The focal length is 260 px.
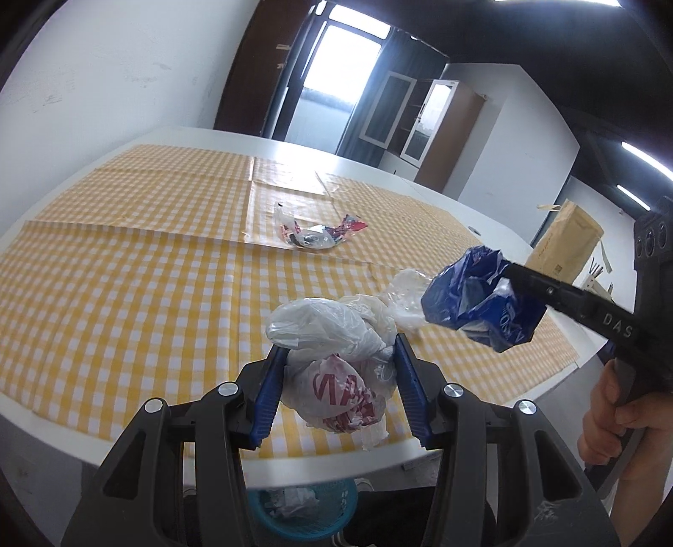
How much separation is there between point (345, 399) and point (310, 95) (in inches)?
149.25

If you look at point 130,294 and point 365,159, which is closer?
point 130,294

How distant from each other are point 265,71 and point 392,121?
1.83m

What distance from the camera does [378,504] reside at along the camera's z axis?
0.47 metres

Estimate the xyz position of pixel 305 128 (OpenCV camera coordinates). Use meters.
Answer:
(-0.431, -2.010, 3.229)

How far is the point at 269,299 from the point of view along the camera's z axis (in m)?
0.28

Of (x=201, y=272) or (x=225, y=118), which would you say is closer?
(x=201, y=272)

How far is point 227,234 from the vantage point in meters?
0.35

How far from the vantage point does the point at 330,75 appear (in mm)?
2799

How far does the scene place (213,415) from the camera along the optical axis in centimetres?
6.3

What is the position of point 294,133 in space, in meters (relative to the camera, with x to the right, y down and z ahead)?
(-0.581, -1.932, 3.229)

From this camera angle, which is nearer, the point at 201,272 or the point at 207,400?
the point at 207,400

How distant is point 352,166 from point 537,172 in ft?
9.14

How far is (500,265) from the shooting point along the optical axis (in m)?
0.17

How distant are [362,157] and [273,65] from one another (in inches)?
73.49

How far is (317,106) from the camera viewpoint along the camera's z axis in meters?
3.07

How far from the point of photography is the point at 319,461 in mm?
157
